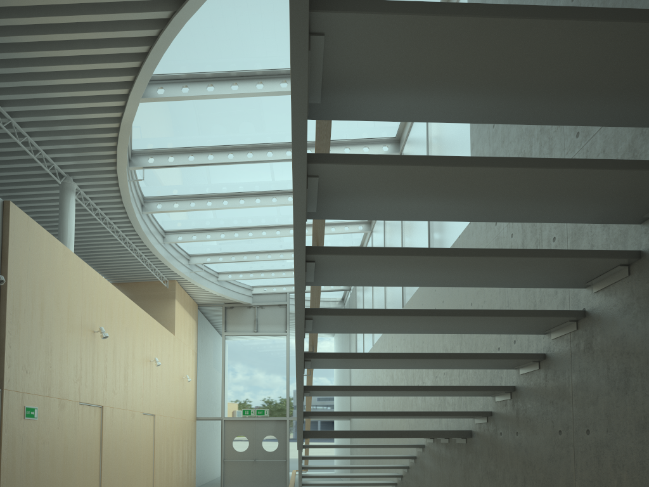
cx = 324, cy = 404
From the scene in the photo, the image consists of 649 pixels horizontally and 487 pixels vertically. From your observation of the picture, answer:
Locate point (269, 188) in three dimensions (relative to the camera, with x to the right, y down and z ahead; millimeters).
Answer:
(-997, -3927, 9789)

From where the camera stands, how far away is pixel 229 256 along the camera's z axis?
43.8ft

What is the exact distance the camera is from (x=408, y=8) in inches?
56.1

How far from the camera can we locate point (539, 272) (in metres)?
2.62

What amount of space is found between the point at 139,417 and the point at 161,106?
223 inches

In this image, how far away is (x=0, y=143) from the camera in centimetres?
686

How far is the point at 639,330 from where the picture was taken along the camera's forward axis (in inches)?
96.1

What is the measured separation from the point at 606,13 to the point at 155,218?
10.6m

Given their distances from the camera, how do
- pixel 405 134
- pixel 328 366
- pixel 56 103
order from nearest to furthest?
pixel 328 366 → pixel 56 103 → pixel 405 134

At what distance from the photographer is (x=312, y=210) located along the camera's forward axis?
226cm

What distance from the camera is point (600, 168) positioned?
1.93m

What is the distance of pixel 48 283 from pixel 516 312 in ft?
19.8

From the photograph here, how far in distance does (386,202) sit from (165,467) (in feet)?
37.3

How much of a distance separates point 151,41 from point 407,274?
4420mm

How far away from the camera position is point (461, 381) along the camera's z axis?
16.8 feet

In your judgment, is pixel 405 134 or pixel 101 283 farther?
pixel 101 283

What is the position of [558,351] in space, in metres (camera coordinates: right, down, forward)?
(1.39, -0.32, 3.20)

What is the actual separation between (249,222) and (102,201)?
3416 mm

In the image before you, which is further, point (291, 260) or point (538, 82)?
point (291, 260)

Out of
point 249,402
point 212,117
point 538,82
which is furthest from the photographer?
point 249,402

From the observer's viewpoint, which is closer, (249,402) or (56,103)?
(56,103)

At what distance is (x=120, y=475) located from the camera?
9.46 metres

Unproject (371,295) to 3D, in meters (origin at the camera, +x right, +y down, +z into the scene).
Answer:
(1.03, -2.42, 11.96)
